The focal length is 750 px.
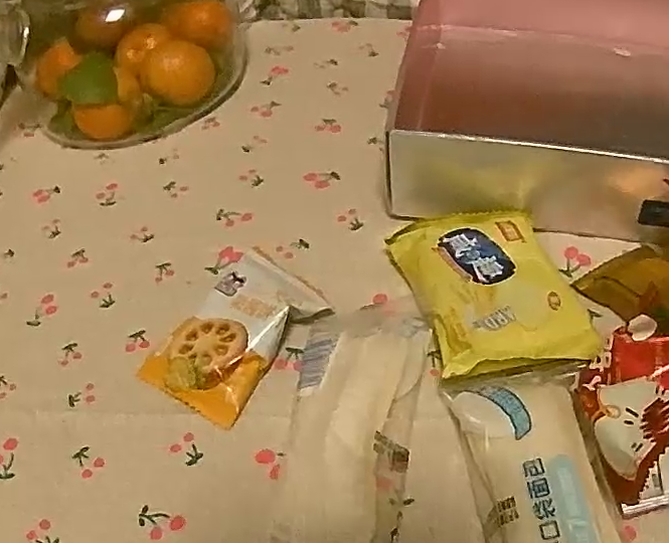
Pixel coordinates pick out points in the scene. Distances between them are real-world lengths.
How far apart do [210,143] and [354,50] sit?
0.375ft

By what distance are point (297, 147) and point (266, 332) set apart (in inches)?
5.53

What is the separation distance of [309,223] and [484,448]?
14.9 cm

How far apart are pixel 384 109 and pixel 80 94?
0.167m

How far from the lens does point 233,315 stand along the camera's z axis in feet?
0.947

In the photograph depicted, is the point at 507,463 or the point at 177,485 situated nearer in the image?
the point at 507,463

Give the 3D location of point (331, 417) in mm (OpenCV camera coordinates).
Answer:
(-1, 48, 245)

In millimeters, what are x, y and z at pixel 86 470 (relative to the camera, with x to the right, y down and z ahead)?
(-93, 71, 261)

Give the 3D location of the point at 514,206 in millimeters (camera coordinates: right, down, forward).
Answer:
(77, -29, 318)

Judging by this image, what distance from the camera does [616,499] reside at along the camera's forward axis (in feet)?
0.723

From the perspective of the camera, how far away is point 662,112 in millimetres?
388

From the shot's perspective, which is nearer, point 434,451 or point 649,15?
point 434,451

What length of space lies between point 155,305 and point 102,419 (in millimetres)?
60

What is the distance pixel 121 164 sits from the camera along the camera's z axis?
1.301 feet

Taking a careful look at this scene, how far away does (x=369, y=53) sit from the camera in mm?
449

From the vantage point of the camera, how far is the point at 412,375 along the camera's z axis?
10.47 inches

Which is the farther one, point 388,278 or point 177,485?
point 388,278

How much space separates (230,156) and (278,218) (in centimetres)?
6.1

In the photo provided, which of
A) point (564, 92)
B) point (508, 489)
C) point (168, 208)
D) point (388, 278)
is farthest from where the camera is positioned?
point (564, 92)

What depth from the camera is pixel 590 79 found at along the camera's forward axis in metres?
0.415

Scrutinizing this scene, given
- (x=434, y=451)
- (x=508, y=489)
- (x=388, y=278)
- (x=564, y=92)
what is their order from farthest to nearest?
1. (x=564, y=92)
2. (x=388, y=278)
3. (x=434, y=451)
4. (x=508, y=489)

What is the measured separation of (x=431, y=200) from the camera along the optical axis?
0.327 meters

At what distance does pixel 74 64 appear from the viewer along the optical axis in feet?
1.294
